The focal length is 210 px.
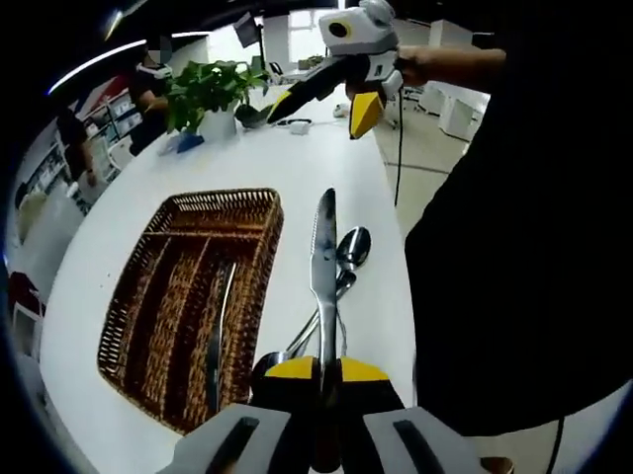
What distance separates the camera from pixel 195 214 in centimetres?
34.2

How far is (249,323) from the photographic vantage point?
21.0 centimetres

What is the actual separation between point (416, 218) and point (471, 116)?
8.367 ft

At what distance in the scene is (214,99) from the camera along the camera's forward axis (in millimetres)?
422

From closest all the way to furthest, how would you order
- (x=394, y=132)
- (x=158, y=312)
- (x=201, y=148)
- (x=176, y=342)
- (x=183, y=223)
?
1. (x=176, y=342)
2. (x=158, y=312)
3. (x=183, y=223)
4. (x=201, y=148)
5. (x=394, y=132)

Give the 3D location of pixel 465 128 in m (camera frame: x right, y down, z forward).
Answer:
(2.168, -2.003, 2.314)

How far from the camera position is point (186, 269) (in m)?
0.273

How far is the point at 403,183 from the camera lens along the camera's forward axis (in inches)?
63.06

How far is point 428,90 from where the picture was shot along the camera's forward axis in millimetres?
2794

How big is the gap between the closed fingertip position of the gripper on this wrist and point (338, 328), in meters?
0.121

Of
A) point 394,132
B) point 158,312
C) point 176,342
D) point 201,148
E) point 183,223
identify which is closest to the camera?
point 176,342

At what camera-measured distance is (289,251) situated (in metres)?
0.302

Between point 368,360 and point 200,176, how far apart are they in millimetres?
546

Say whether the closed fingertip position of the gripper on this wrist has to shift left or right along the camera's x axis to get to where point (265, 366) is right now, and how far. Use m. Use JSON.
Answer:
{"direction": "left", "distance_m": 0.066}

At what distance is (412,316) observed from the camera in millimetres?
247

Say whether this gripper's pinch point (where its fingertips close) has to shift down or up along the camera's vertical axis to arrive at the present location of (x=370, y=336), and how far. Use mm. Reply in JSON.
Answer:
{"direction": "down", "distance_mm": 46}

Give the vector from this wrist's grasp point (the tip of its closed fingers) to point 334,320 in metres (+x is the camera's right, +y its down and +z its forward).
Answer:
(0.007, -0.009, 0.004)

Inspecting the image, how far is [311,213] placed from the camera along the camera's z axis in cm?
34.8

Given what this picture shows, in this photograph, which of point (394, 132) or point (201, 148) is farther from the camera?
point (394, 132)

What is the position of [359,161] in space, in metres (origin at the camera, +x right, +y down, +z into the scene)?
(0.074, -0.221, 0.453)

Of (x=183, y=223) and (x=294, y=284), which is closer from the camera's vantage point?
(x=294, y=284)

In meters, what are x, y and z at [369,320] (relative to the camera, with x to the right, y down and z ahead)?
(0.051, 0.080, 0.245)

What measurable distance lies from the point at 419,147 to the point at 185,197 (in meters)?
2.493

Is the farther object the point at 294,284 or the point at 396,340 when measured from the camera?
the point at 294,284

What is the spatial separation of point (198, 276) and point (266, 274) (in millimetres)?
93

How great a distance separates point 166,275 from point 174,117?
54.6cm

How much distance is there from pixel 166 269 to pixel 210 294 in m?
0.093
